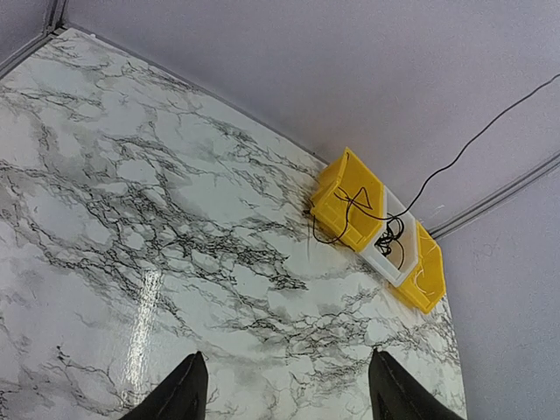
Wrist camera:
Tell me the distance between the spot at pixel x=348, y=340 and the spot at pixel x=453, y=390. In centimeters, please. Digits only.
40.6
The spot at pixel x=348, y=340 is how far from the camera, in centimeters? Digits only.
43.2
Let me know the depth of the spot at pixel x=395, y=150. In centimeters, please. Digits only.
66.4
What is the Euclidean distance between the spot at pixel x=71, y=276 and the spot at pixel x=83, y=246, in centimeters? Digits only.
3.6
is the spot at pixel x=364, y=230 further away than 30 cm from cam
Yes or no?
Yes
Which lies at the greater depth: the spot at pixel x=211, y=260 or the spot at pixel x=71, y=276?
spot at pixel x=211, y=260
